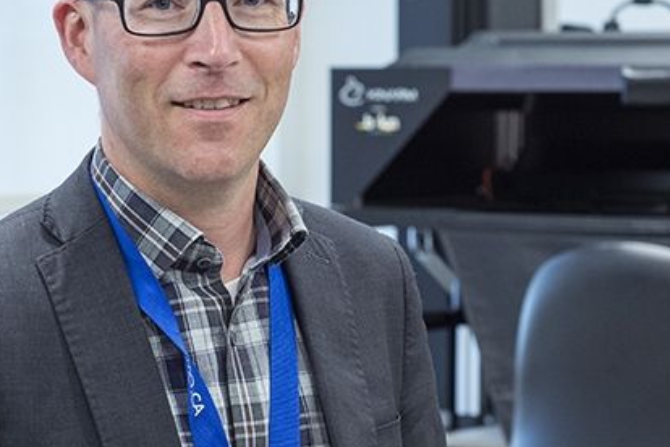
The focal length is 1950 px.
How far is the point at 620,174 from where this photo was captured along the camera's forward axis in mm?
3426

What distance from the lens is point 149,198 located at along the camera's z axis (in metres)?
1.33

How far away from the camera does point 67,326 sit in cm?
127

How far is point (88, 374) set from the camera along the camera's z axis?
4.12 feet

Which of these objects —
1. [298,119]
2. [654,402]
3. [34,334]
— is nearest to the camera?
[34,334]

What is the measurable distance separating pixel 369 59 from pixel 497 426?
1.83 metres

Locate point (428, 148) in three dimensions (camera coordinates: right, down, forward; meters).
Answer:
(0.16, -0.13, 3.37)

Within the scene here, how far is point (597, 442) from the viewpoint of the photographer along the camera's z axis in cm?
272

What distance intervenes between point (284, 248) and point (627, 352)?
141cm

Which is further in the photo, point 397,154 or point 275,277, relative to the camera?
point 397,154

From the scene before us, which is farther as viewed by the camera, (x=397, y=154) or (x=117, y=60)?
(x=397, y=154)

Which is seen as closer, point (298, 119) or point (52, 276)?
point (52, 276)

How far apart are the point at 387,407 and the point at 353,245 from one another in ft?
0.44

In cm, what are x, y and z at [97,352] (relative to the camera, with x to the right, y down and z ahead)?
(-15, 8, 127)

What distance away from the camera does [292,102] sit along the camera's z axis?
17.2 feet

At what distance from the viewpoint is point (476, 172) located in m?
3.47

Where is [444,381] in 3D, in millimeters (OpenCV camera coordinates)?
(197, 285, 3523)

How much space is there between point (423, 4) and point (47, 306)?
2.33 m

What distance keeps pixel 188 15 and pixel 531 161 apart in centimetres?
225

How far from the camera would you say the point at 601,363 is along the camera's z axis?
2.72 metres

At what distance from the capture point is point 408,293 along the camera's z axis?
1513mm

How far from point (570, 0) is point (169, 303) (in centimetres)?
339

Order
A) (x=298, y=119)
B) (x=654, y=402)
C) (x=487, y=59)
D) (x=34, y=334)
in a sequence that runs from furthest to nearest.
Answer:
1. (x=298, y=119)
2. (x=487, y=59)
3. (x=654, y=402)
4. (x=34, y=334)
